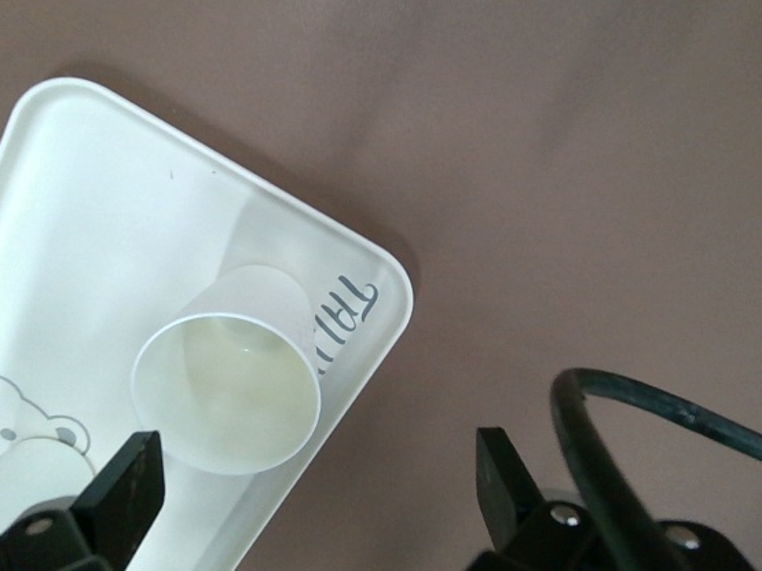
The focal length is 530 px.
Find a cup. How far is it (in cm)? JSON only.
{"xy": [223, 379], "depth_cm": 27.0}
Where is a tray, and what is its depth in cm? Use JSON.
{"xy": [107, 216], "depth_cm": 27.6}
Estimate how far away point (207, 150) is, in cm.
26.0
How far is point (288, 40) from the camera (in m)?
0.25
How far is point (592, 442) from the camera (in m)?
0.10
